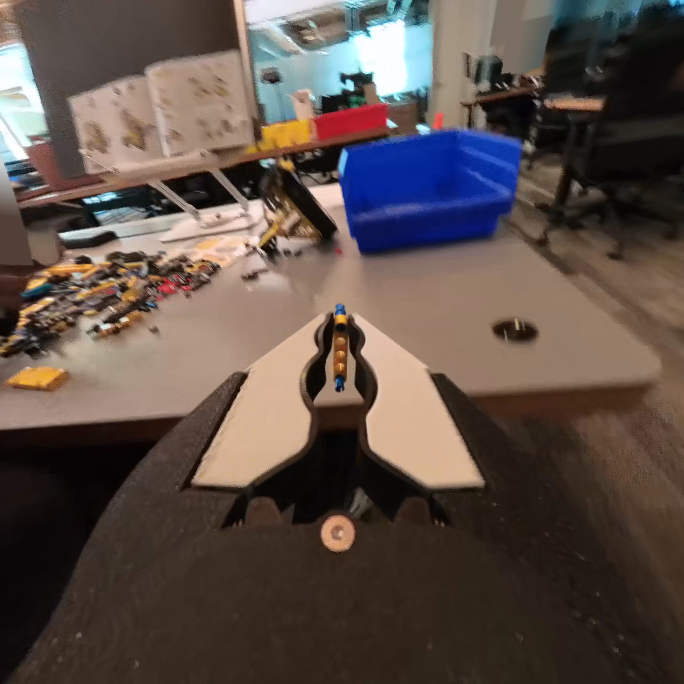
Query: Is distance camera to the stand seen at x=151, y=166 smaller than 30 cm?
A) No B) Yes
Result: A
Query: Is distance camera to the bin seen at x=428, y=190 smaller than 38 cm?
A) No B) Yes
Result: A
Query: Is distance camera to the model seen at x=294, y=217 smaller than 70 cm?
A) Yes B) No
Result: A
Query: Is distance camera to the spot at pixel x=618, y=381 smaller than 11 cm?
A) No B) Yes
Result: A
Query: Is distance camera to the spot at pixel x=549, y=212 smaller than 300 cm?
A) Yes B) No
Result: A
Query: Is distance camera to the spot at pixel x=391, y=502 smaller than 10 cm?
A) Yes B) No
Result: A
